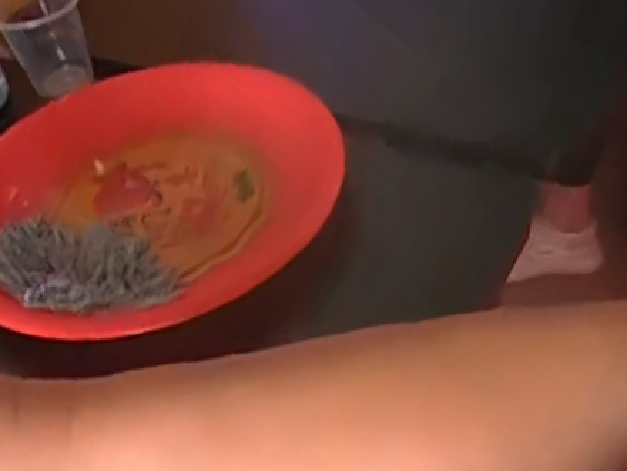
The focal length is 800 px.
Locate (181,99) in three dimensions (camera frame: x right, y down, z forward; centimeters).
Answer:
(-8.7, -8.9, 53.0)

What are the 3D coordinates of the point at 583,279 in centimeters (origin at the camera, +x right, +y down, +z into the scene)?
(46.2, 7.4, 136.7)

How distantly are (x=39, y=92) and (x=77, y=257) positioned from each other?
0.20m

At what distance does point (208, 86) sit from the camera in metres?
0.53

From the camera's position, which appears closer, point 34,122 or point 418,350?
point 418,350

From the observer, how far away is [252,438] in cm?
28.3

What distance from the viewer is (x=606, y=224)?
4.092ft

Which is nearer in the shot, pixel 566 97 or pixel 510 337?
pixel 510 337

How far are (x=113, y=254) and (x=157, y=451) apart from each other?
19.0 cm

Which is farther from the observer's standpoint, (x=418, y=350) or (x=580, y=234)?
(x=580, y=234)

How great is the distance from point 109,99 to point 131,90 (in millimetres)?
17

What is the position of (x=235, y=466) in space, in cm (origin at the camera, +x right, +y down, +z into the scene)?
(-2.7, 8.0, 28.1)

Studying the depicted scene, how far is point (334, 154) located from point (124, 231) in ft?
0.42

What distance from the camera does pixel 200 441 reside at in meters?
0.28

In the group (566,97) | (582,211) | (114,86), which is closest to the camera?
(114,86)

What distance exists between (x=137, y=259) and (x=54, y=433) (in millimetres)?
190

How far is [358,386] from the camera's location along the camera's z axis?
0.30 meters

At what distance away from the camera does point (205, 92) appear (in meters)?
0.52

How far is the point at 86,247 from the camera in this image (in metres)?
0.45

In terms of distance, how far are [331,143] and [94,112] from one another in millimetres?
182

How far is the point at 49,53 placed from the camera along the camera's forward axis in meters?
0.60

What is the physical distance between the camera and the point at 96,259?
44.1cm

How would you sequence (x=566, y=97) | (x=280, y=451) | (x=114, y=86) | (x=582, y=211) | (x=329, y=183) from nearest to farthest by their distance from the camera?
(x=280, y=451), (x=329, y=183), (x=114, y=86), (x=566, y=97), (x=582, y=211)
